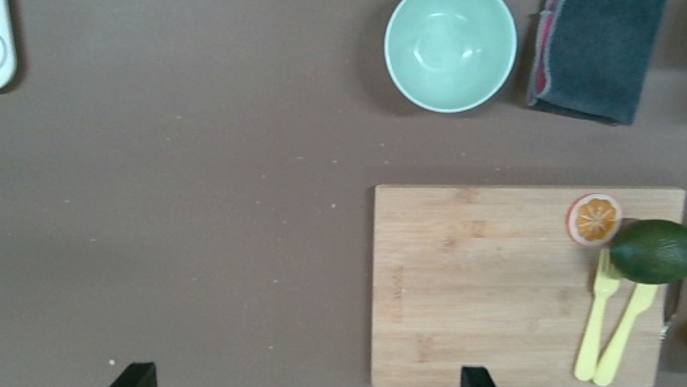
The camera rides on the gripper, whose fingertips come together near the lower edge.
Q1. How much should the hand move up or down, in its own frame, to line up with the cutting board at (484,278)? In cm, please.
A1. down: 8.1

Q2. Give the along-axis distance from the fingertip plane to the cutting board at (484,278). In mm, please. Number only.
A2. 387

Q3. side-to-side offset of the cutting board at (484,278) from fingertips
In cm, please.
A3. right: 16.4

